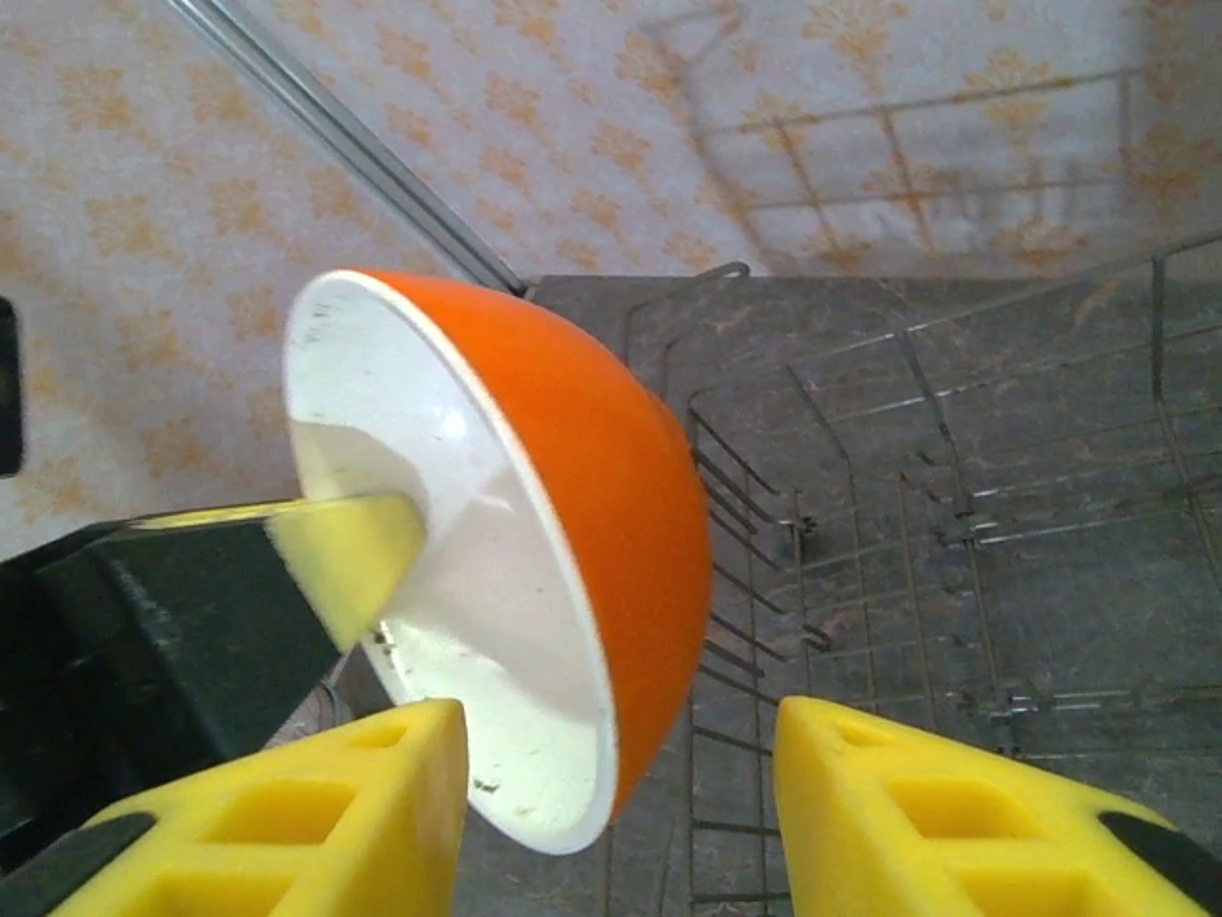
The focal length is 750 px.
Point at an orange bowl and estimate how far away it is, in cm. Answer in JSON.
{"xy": [548, 610], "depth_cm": 18.0}
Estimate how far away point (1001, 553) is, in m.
0.454
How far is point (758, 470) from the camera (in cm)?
57.6
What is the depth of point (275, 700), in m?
0.164
